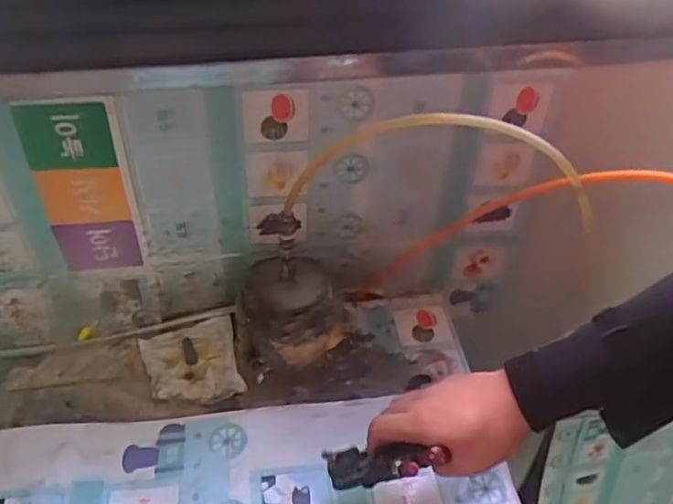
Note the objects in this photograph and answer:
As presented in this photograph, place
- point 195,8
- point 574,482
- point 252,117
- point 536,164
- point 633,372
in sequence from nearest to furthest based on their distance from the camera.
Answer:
point 633,372
point 195,8
point 252,117
point 536,164
point 574,482

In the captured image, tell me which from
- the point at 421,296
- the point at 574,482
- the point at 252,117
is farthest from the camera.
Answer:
the point at 574,482

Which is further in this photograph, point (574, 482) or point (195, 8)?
point (574, 482)

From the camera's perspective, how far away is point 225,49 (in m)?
0.55

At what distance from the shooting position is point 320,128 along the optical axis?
60.9cm

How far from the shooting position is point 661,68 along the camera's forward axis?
61.1cm

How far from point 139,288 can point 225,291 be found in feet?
0.33

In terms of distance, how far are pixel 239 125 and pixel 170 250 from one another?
17.9cm

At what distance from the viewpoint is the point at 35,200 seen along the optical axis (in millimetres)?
604

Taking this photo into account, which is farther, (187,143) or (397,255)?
(397,255)

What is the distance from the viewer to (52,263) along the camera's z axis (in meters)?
0.67

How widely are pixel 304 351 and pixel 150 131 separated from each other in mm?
270

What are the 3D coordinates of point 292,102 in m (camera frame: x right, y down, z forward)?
(-0.042, -0.141, 0.581)

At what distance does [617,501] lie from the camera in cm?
123.0

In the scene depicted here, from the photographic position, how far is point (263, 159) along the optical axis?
0.62 meters

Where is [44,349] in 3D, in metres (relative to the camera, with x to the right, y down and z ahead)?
(-0.331, 0.110, 0.697)

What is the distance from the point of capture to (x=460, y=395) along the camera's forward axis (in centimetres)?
51.3

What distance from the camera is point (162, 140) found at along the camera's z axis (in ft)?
1.92

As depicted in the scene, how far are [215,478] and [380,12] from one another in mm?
466

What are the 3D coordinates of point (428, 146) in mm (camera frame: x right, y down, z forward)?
(96, -111, 646)

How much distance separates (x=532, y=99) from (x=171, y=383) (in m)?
0.49

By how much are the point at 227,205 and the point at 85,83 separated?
0.606 ft

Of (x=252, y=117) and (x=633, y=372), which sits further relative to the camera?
(x=252, y=117)
